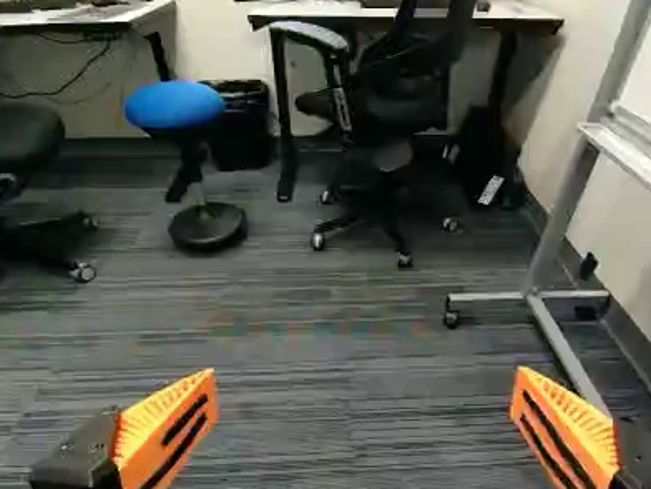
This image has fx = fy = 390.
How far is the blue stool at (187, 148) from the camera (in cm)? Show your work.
Real span: about 60.3 cm
Endpoints: (166, 83), (221, 248)
Span in pixels = sqrt((221 - 166)^2 + (248 - 83)^2) = 174 px
Depth = focal length * real span / span in pixels = 390 * 60.3 / 174 = 135.2 cm
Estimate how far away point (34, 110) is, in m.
1.348
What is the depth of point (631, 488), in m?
0.107
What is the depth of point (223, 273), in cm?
154.0
